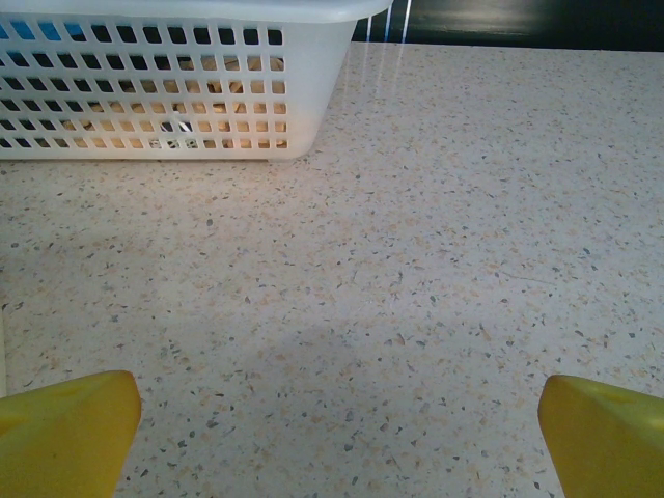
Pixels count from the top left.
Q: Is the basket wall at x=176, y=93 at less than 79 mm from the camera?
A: no
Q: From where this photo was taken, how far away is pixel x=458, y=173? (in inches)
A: 10.3 in
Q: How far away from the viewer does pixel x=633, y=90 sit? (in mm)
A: 352 mm
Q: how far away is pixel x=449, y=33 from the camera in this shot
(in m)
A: 0.414 m
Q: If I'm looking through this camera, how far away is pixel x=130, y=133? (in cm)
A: 22.2 cm
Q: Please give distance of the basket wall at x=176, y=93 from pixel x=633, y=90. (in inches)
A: 15.0 in
